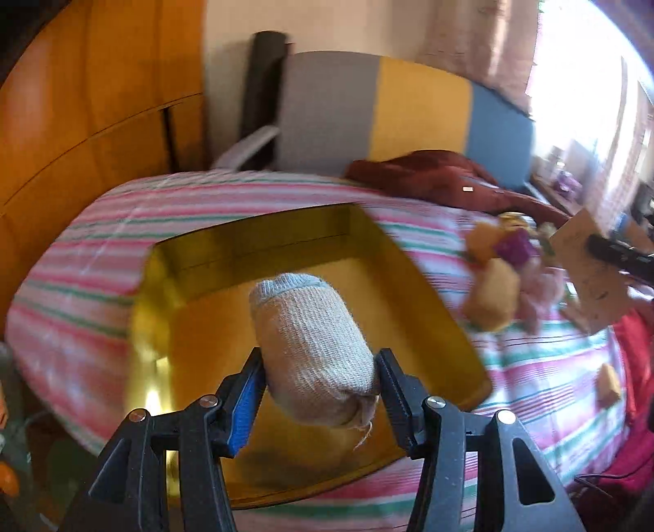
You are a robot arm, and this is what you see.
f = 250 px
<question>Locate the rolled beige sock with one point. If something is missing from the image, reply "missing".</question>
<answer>x=313, y=348</answer>
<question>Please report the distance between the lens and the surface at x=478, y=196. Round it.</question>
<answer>roughly 0.42 metres</answer>
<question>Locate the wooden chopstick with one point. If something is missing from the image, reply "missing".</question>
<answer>missing</answer>
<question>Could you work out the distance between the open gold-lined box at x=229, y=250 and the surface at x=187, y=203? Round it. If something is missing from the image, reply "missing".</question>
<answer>roughly 0.20 metres</answer>
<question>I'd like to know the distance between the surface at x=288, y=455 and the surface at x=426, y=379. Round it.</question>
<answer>roughly 0.14 metres</answer>
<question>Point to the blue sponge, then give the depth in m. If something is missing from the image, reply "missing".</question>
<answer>missing</answer>
